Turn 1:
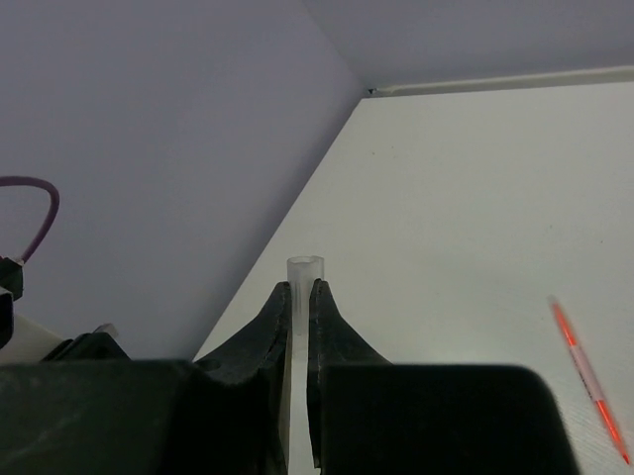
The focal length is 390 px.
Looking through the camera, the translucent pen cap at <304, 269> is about 14.3 cm away.
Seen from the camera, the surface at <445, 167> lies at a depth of 56.3 cm.
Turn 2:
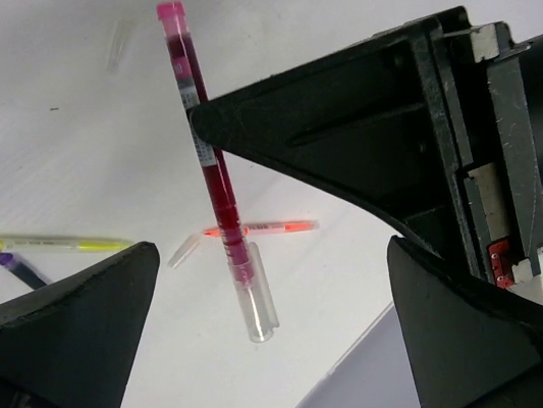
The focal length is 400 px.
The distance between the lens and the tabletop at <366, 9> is 37.5 cm.
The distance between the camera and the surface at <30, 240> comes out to 29.1 cm.
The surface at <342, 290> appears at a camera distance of 55.8 cm.
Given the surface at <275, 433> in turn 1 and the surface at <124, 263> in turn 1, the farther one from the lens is the surface at <124, 263> in turn 1.
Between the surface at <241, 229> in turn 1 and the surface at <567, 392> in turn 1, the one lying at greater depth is the surface at <241, 229> in turn 1.
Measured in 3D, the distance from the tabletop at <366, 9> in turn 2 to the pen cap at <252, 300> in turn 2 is 31.9 cm.
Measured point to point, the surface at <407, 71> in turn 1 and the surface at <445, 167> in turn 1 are 24.1 cm apart.
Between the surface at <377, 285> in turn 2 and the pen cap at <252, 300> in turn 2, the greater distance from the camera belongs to the surface at <377, 285> in turn 2.
